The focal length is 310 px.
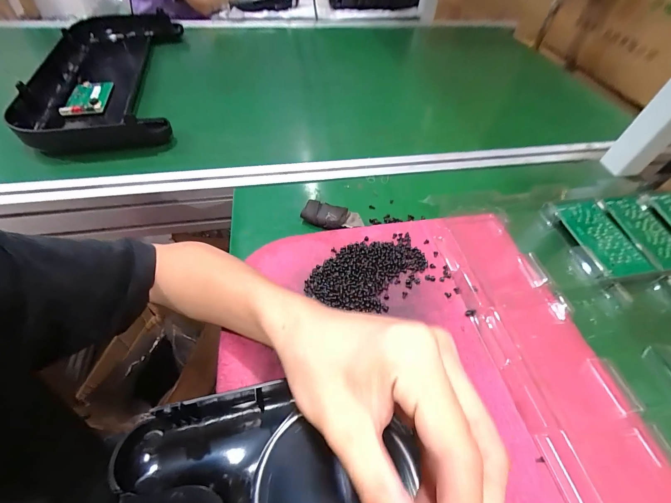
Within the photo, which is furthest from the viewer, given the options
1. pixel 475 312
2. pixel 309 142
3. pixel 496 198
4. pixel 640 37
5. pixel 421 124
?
pixel 309 142

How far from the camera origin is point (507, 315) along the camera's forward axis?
11.76 inches

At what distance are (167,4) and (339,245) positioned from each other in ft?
3.499

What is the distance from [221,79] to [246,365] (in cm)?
101.1

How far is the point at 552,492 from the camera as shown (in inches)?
8.51

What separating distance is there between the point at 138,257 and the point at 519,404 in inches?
14.11

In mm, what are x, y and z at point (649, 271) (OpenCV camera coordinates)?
(339, 22, 331)

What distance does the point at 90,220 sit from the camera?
41.6 cm

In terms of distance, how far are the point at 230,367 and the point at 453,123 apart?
116.2cm

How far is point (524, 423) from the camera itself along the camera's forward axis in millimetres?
242

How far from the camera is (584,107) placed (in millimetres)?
1064

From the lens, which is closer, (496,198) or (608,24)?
(496,198)

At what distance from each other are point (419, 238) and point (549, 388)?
7.11 inches

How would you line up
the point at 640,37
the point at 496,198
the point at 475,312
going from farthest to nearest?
the point at 640,37, the point at 496,198, the point at 475,312

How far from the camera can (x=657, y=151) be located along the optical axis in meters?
0.418

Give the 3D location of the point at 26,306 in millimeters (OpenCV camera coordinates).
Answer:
(-223, 40, 221)

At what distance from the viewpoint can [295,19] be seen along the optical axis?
0.887 metres

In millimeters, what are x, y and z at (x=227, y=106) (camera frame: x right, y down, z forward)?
(-368, -496, 1045)

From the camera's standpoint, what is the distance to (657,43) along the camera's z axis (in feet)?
2.489

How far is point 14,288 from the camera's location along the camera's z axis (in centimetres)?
21.7

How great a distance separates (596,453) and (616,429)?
1.13 inches

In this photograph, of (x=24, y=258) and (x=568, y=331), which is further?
(x=568, y=331)

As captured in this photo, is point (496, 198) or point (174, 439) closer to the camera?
point (174, 439)
